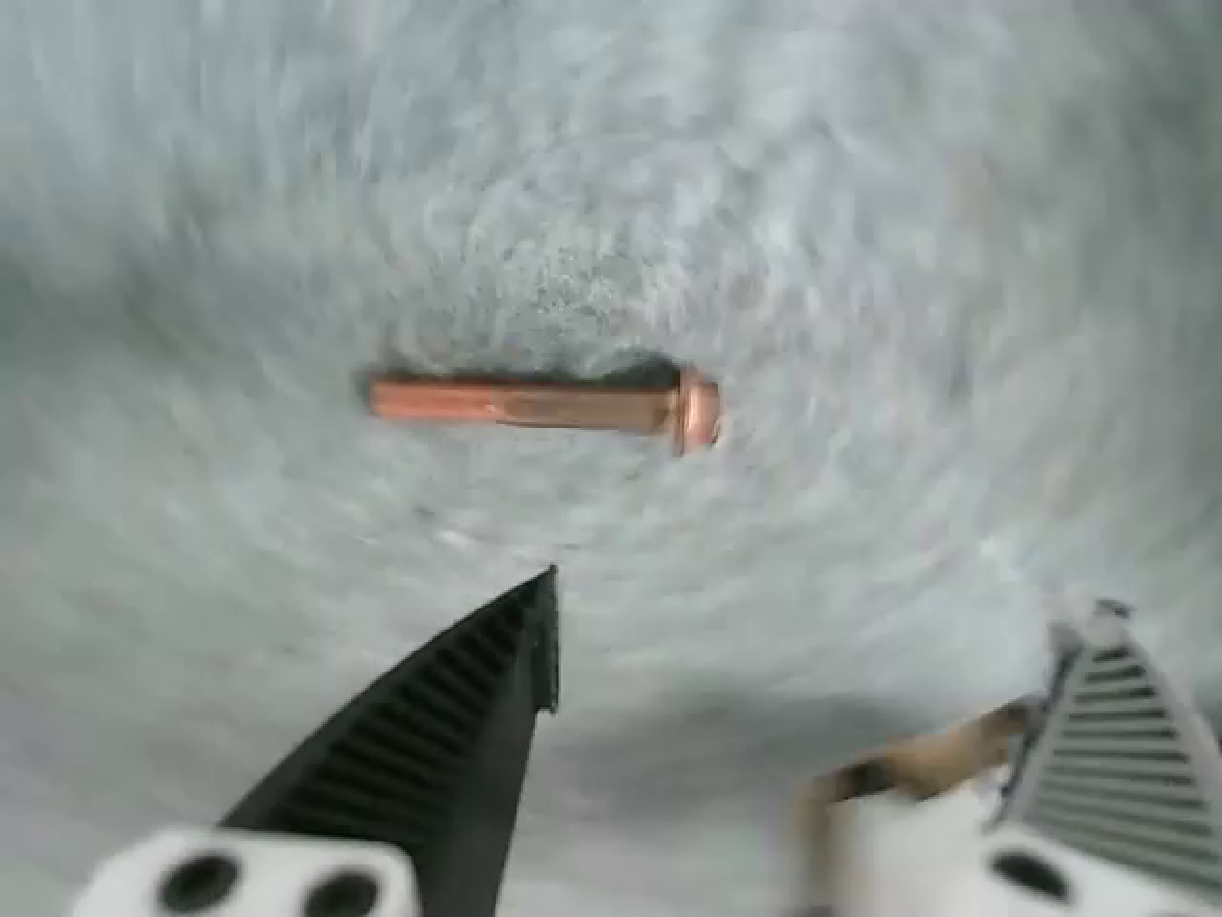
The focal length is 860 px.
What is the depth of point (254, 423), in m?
0.190
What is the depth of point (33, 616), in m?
0.215
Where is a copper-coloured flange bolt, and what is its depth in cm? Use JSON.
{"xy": [684, 411], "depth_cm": 18.5}
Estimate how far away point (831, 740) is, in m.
0.248
